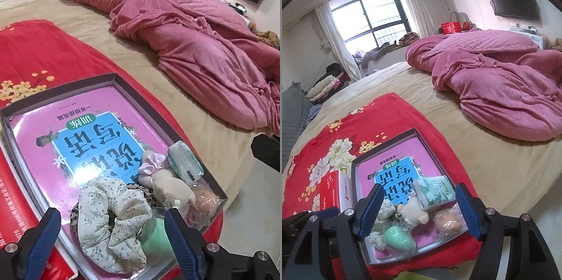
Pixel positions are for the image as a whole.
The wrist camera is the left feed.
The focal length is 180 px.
[request] I want to know how far the point at (133, 13) is from the camera. (Unit: centimeters) Tell me briefly.
[reply] Somewhere near 50.6 centimetres.
[request] I want to know how far the point at (63, 227) is from the camera. (Unit: centimeters) Tell me briefly.
[reply] Somewhere near 18.0 centimetres.
[request] I want to know how far the point at (116, 128) is from the camera. (Unit: centimeters) Tell me briefly.
[reply] Somewhere near 29.2 centimetres.
[request] I want to know how far the point at (127, 92) is from the camera. (Unit: centimeters) Tell me briefly.
[reply] Somewhere near 33.4 centimetres.
[request] I want to know how far the point at (50, 131) is from the camera. (Unit: centimeters) Tell me briefly.
[reply] Somewhere near 24.6 centimetres.
[request] I want to know how far the point at (162, 92) is from the camera. (Unit: centimeters) Tell me briefly.
[reply] Somewhere near 40.6 centimetres.
